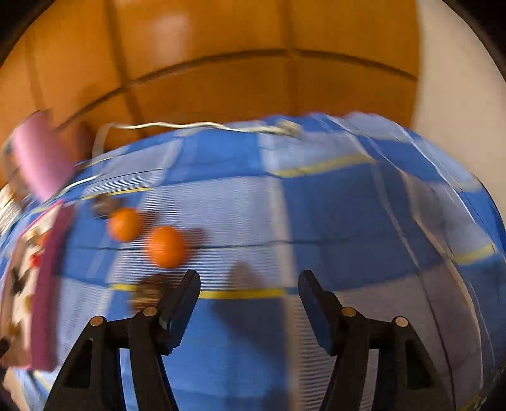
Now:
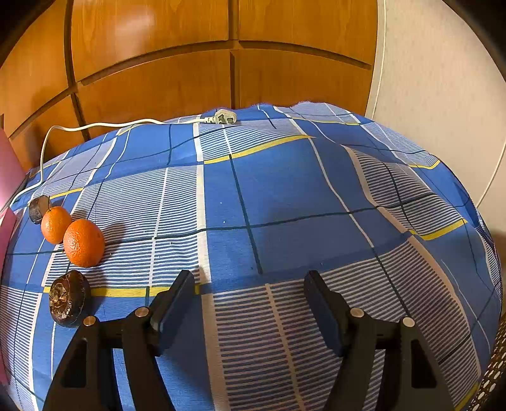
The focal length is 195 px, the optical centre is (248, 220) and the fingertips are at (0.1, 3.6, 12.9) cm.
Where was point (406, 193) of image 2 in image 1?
[449, 217]
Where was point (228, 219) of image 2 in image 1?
[304, 233]
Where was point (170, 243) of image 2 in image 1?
[252, 251]
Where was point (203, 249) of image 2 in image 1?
[285, 259]
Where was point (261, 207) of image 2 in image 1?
[329, 224]
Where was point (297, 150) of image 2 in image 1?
[360, 172]
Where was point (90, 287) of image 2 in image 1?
[172, 288]
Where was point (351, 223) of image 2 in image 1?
[400, 244]
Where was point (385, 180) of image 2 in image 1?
[432, 205]
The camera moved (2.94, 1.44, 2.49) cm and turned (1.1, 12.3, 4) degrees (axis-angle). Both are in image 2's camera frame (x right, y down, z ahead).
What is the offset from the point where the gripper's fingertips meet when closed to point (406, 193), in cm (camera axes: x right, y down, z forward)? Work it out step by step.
In image 1: (449, 217)
Lens distortion: too large to triangulate
Estimated depth ≈ 16.4 cm
Right of the camera ≈ 17.6 cm
Down from the camera ≈ -3.1 cm
Offset = (right, down, depth) - fingertips = (17.6, -3.1, 16.4) - (0.1, 3.6, 12.9) = (17.5, -6.7, 3.5) cm
Between the fingers? no
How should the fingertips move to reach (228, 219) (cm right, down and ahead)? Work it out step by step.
In image 1: (304, 233)
Lens distortion: small
Corrected for the turn = (304, 233) rotated by (-1.1, -12.3, -4) degrees = (262, 234)
Disparity in x = 262 - 228 = 34 px
Pixels from centre = 262 - 248 = 14 px
Depth = (focal length · move right - pixels from centre · move ahead) / disparity = (195 · 2.94 - 14 · 2.49) / 34 = (573.3 - 34.86) / 34 = 538.44 / 34 = 15.8 cm
Right of the camera = (x - centre x) · depth / focal length = (228 - 248) · 15.8 / 195 = -1.6 cm
Down from the camera = (y - centre y) · depth / focal length = (219 - 220) · 15.8 / 195 = -0.1 cm
Offset = (right, down, depth) - fingertips = (-1.6, -0.1, 15.8) - (0.1, 3.6, 12.9) = (-1.7, -3.7, 2.9) cm
Between the fingers? no
